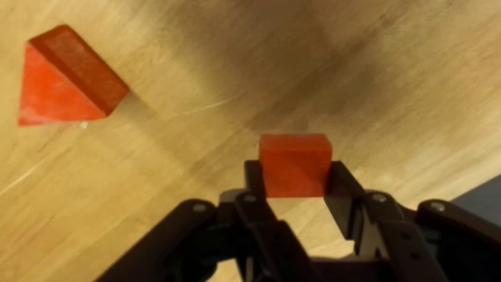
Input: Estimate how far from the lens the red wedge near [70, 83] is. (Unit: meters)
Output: 0.154 m
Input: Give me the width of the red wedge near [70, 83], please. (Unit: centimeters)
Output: 4.7 cm
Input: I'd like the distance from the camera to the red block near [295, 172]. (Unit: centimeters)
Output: 16.3 cm
